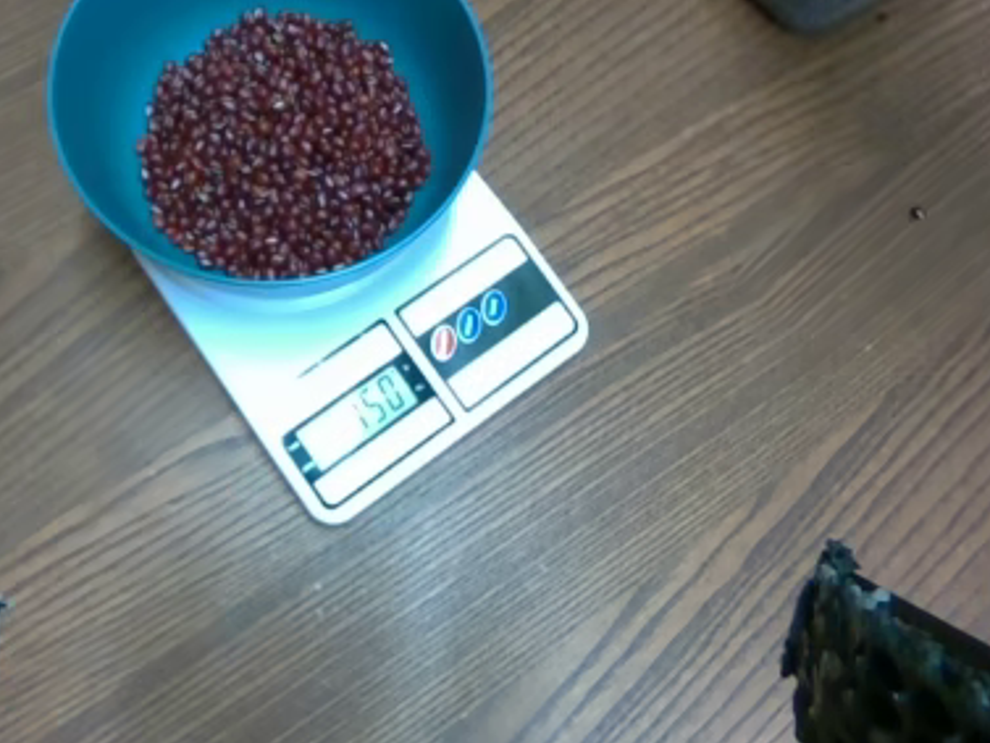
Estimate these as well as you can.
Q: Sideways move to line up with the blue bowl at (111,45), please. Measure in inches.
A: Should be 4.6 inches to the left.
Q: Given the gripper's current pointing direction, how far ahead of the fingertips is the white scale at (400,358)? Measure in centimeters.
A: Roughly 25.8 centimeters ahead of the tips.
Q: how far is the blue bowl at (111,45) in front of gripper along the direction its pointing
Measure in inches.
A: The blue bowl at (111,45): 11.4 inches.
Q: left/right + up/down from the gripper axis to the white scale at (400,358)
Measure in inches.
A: Go 0.1 inches to the right and 4.5 inches down.
